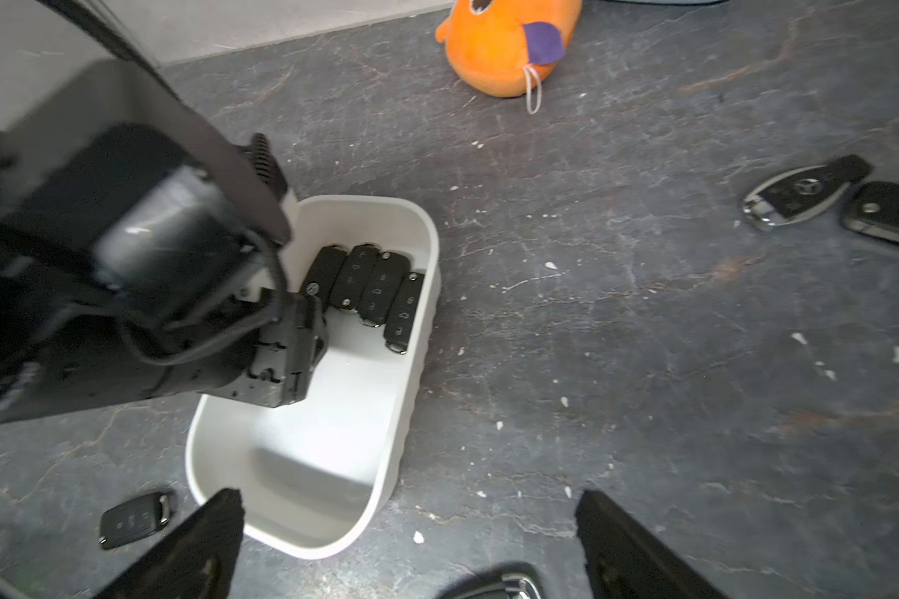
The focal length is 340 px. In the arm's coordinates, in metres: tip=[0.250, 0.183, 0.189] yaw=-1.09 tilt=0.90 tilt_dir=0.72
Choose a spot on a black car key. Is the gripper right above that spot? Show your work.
Black car key: at (800, 193)
Where the gripper would land: (485, 481)
Gap right in the picture ≈ 0.232 m
Gap up in the picture ≈ 0.176 m
Picture right, in the arm's axes = (cos(yaw), sin(yaw)) = (cos(-1.09), sin(-1.09)) = (0.462, -0.887)
Picture up, in the arm's axes = (-sin(yaw), cos(yaw)) = (0.887, 0.462)
Move = gap right × picture right + gap up × picture up = 0.232 × (0.462, -0.887) + 0.176 × (0.887, 0.462) = (0.263, -0.124) m
Target = tip + move = (0.250, 0.183) + (0.263, -0.124) = (0.513, 0.059) m
Length of the move = √(0.263² + (-0.124)²) = 0.291 m
Lined up (within 0.02 m)? 0.291 ≥ 0.02, so no
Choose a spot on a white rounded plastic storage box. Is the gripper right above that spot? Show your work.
White rounded plastic storage box: at (311, 455)
Where the gripper would land: (485, 481)
Gap right in the picture ≈ -0.144 m
Gap up in the picture ≈ 0.016 m
Picture right, in the arm's axes = (cos(yaw), sin(yaw)) = (cos(-1.09), sin(-1.09)) = (0.462, -0.887)
Picture up, in the arm's axes = (-sin(yaw), cos(yaw)) = (0.887, 0.462)
Move = gap right × picture right + gap up × picture up = -0.144 × (0.462, -0.887) + 0.016 × (0.887, 0.462) = (-0.052, 0.135) m
Target = tip + move = (0.250, 0.183) + (-0.052, 0.135) = (0.198, 0.318) m
Length of the move = √((-0.052)² + 0.135²) = 0.145 m
Lined up (within 0.02 m)? 0.145 ≥ 0.02, so no
